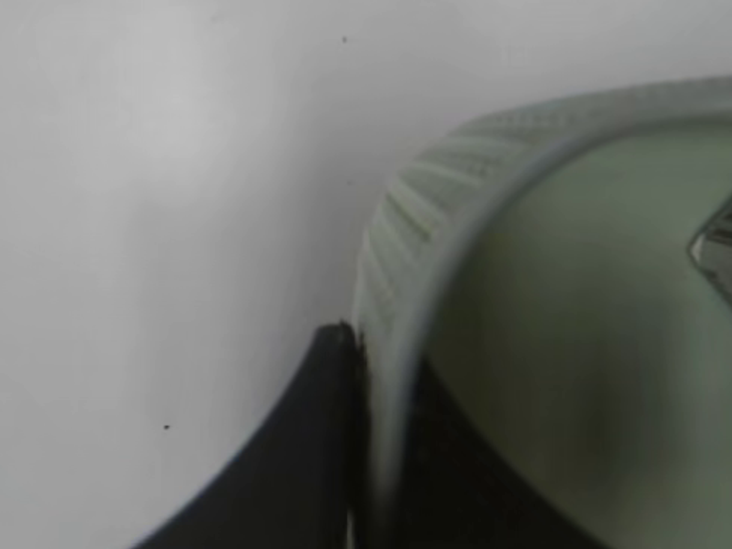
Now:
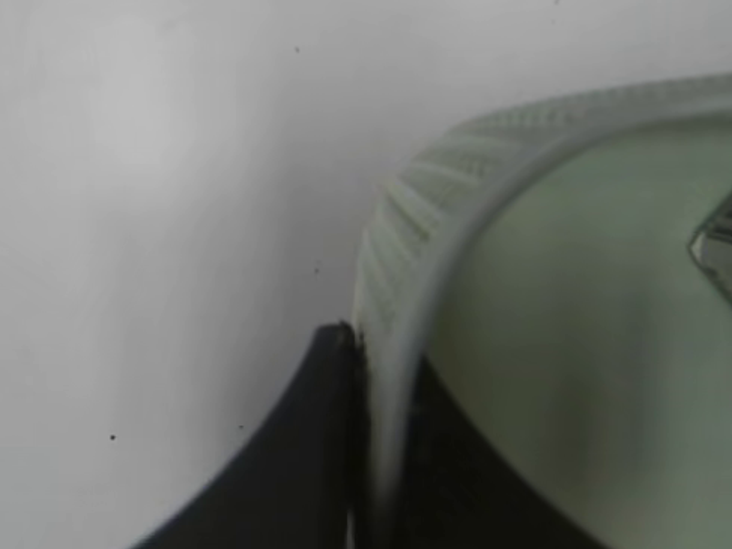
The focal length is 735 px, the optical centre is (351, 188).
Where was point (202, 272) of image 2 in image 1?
[252, 264]
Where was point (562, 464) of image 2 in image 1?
[620, 457]
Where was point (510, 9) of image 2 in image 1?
out of view
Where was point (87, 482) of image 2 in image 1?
[142, 470]
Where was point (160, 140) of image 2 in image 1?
[209, 132]
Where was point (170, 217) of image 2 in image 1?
[220, 209]
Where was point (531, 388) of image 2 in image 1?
[587, 381]
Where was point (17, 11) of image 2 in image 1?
[69, 6]
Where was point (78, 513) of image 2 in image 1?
[134, 501]
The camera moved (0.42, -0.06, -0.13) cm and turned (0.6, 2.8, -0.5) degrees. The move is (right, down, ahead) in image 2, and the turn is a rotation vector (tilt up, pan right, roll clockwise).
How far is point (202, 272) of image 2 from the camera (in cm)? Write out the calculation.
Same point in image 1: (252, 264)
Lens distortion: small
Corrected for the turn = (252, 264) rotated by (-0.6, -2.8, 0.5) degrees = (214, 271)
Disparity in x = 214 - 202 = 12 px
Pixels from centre = 214 - 351 = -137 px
Depth = (focal length × move right - pixels from centre × move ahead) / disparity = (735 × 0.42 - (-137) × (-0.13)) / 12 = (308.7 - 17.81) / 12 = 290.89 / 12 = 24.2 cm
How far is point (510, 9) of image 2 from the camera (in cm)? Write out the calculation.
Same point in image 1: out of view, so can't triangulate
Estimated depth ≈ 23.7 cm
